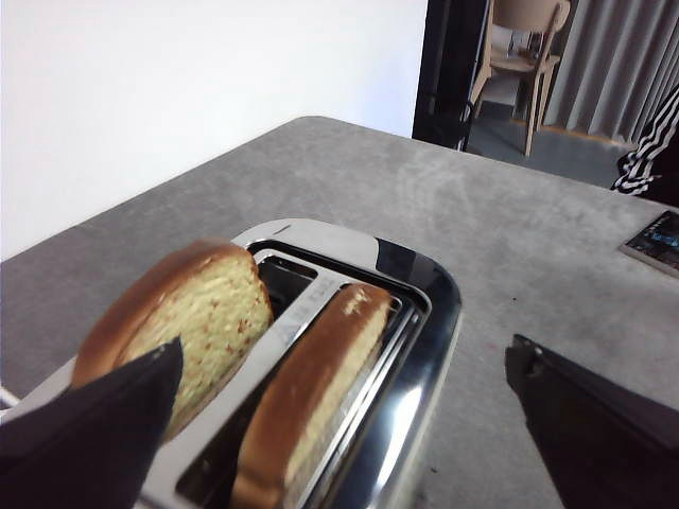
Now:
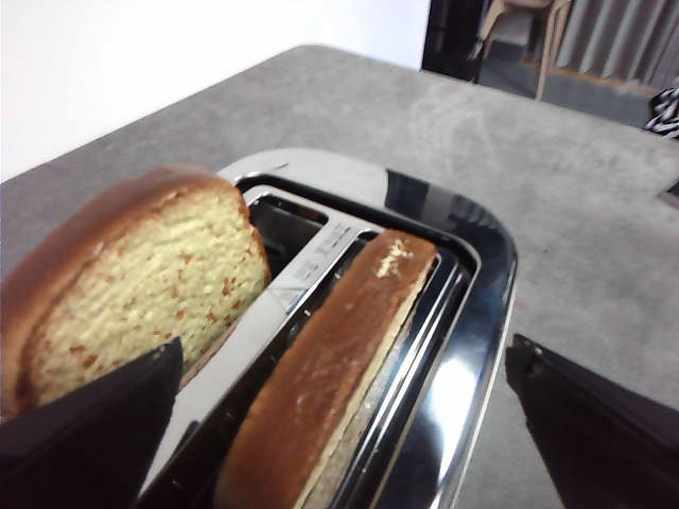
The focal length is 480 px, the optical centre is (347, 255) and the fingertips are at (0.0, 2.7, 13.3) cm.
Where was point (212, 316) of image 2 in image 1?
[230, 349]
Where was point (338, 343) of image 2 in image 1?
[317, 356]
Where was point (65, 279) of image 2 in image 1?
[140, 318]
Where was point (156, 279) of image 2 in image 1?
[194, 319]
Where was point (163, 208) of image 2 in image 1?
[202, 269]
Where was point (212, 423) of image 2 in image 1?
[230, 425]
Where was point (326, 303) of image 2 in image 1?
[311, 331]
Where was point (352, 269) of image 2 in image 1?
[329, 309]
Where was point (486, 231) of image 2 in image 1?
[437, 281]
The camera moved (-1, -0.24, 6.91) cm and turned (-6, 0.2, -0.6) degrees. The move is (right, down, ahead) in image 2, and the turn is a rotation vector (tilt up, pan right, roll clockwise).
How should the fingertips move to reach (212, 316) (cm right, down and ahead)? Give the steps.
In image 1: (230, 349)
Lens distortion: small, but the point shifts too little to triangulate reliably
Depth by eye ≈ 18.4 cm
Right of the camera = (x - centre x) × depth / focal length = (212 - 347) × 18.4 / 480 = -5.2 cm
Down from the camera = (y - centre y) × depth / focal length = (316 - 255) × 18.4 / 480 = 2.3 cm
Offset = (right, down, depth) - fingertips = (-5.2, 2.3, 18.4) - (0.0, 2.7, 13.3) = (-5.2, -0.4, 5.1) cm
Is that point where the fingertips would close? no
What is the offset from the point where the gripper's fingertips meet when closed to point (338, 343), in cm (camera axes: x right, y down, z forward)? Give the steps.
In image 1: (317, 356)
Lens distortion: small
Without the rotation = (317, 356) rotated by (6, -0.2, 0.6) degrees = (315, 304)
Shift in y = 304 - 343 = -39 px
Pixels from centre = 304 - 255 = 49 px
Depth = (focal length × move down - pixels from centre × move ahead) / shift = (480 × (-0.24) - 49 × 6.91) / (-39) = (-115.2 - 338.59) / (-39) = -453.79 / (-39) = 11.6 cm
Right of the camera = (x - centre x) × depth / focal length = (338 - 347) × 11.6 / 480 = -0.2 cm
Down from the camera = (y - centre y) × depth / focal length = (343 - 255) × 11.6 / 480 = 2.1 cm
Offset = (right, down, depth) - fingertips = (-0.2, 2.1, 11.6) - (0.0, 2.7, 13.3) = (-0.2, -0.6, -1.7) cm
Is that point where the fingertips would close? maybe
